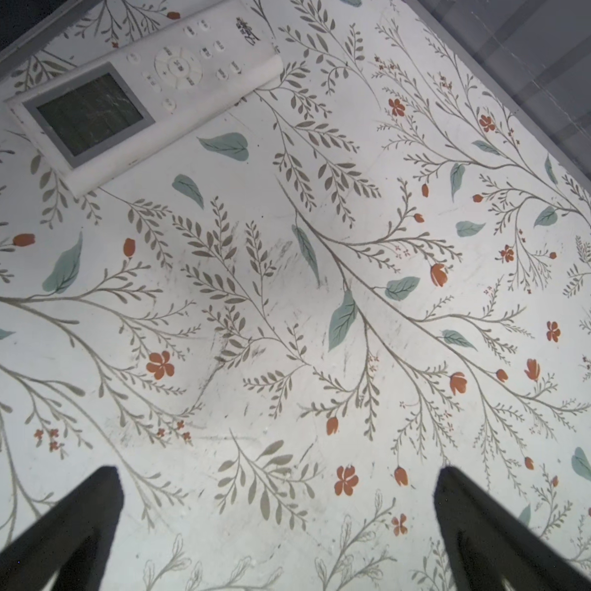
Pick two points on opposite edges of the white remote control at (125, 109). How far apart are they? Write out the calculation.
Real size ≈ 15.2 cm
Edge pixels: (39, 149), (272, 42)
Size in the image = sqrt((272 - 39)^2 + (149 - 42)^2) = 256 px
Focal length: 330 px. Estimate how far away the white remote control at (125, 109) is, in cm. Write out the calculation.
Distance = focal length * real size / size in the image = 330 * 15.2 / 256 = 19.6 cm
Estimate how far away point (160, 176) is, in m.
0.198
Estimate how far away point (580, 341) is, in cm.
27.9
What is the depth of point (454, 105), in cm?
28.1
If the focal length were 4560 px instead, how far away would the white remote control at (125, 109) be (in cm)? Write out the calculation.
Distance = focal length * real size / size in the image = 4560 * 15.2 / 256 = 270.8 cm
